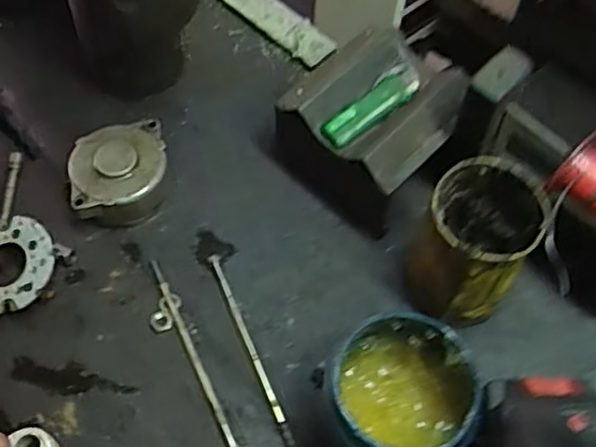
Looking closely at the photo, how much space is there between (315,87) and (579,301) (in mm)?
263

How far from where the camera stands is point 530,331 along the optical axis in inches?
20.23

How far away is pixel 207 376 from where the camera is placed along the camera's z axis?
0.491m

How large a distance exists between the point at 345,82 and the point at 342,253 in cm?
13.5

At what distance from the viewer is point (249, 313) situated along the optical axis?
512 millimetres

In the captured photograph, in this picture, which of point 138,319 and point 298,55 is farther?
point 298,55

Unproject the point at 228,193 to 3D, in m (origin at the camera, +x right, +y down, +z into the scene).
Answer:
(-0.060, -0.026, 0.576)

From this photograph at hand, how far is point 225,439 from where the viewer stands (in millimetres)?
461

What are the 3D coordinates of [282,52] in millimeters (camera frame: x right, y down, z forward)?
(-15, -166, 649)

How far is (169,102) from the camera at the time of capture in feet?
2.049

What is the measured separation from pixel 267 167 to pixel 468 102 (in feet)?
0.622

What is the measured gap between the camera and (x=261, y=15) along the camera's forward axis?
66.0cm

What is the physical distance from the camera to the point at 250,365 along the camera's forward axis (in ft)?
1.622

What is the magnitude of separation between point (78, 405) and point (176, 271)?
121 mm

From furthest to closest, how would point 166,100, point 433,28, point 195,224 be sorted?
point 433,28
point 166,100
point 195,224

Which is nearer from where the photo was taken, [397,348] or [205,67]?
[397,348]

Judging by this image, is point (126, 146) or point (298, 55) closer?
point (126, 146)

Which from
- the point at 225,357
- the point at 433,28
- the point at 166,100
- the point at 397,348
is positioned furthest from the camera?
the point at 433,28

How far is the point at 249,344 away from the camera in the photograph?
1.630 ft

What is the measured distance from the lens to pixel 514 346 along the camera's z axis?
1.688ft

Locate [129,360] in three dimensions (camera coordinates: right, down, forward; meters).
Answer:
(-0.124, 0.101, 0.491)

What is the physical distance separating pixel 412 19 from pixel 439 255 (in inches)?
28.68

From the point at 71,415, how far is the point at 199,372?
0.308 ft
